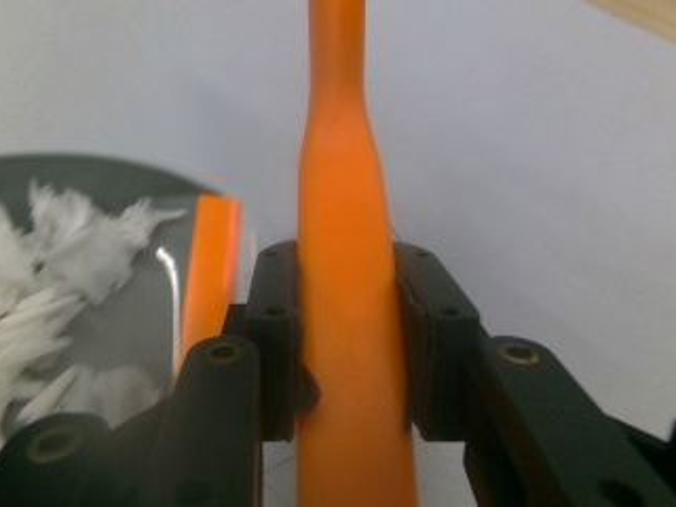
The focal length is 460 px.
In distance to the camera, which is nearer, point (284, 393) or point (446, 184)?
point (284, 393)

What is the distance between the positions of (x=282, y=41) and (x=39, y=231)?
0.150m

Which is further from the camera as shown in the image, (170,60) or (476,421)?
(170,60)

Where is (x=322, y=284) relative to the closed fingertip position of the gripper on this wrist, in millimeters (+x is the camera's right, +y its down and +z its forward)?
(-3, 0, -16)

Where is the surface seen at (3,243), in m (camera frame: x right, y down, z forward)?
(-0.129, -0.004, 0.167)

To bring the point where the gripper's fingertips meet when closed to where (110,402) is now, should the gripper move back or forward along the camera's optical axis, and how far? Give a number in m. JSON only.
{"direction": "forward", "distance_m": 0.033}

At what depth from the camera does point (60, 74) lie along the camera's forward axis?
216mm

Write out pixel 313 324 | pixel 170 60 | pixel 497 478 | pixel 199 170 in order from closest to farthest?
pixel 497 478 < pixel 313 324 < pixel 199 170 < pixel 170 60

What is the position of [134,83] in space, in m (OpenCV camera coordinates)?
(-0.100, -0.083, 0.216)

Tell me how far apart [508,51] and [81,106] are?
21.4 cm

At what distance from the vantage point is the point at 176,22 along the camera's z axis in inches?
9.42

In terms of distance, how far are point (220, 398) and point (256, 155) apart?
6.11 inches

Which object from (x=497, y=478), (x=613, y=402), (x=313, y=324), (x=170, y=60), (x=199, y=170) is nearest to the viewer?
(x=497, y=478)

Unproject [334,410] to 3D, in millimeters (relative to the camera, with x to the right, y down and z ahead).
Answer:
(-1, 28, 82)

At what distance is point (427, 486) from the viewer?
0.143m

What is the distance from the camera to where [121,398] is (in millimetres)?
147

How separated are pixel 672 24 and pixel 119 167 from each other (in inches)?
13.04

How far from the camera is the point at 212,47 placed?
0.232 meters

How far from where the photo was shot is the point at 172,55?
8.92 inches

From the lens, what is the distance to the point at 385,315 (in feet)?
0.307

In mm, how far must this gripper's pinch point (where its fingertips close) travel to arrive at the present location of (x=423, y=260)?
22

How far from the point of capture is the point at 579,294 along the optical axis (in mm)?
181

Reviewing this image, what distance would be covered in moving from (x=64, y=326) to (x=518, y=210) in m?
0.183

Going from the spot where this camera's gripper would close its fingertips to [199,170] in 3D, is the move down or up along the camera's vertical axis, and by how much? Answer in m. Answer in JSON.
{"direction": "up", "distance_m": 0.042}

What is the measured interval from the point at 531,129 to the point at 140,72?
19.0 cm

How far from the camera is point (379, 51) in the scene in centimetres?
23.7

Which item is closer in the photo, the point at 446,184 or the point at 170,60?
the point at 446,184
